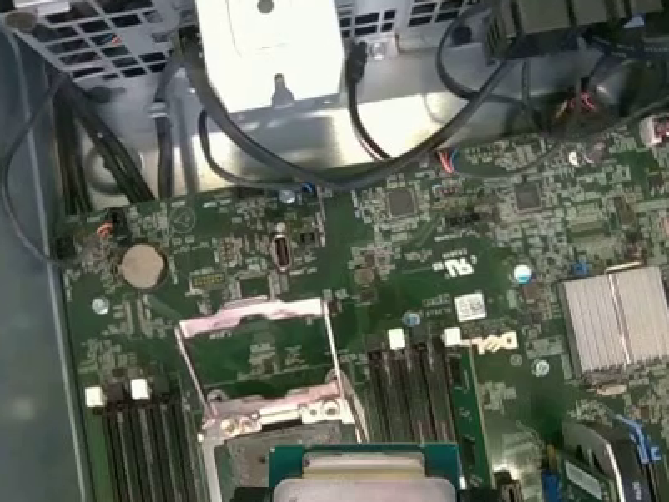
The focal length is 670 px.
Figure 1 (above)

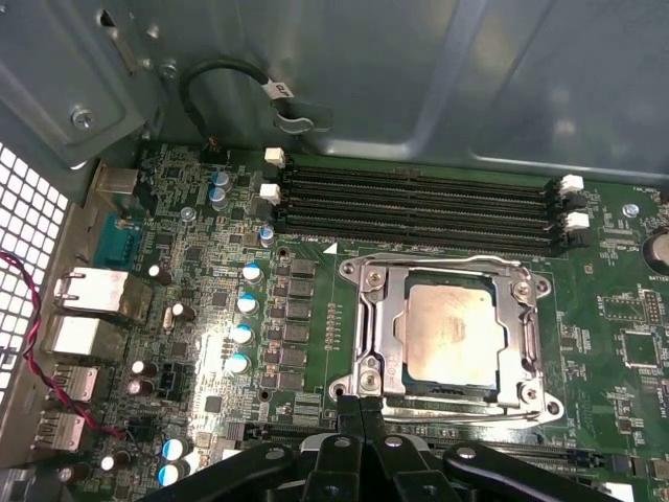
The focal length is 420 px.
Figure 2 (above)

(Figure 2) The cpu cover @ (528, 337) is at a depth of 7.3 inches.
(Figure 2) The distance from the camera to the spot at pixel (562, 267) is 8.0 inches.
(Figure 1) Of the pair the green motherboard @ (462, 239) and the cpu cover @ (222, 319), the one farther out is the green motherboard.
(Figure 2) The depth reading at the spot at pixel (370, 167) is 8.6 inches.
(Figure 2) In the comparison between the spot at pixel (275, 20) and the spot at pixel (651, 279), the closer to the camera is the spot at pixel (275, 20).
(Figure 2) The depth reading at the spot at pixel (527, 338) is 7.3 inches.
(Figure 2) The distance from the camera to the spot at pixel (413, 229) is 8.1 inches.
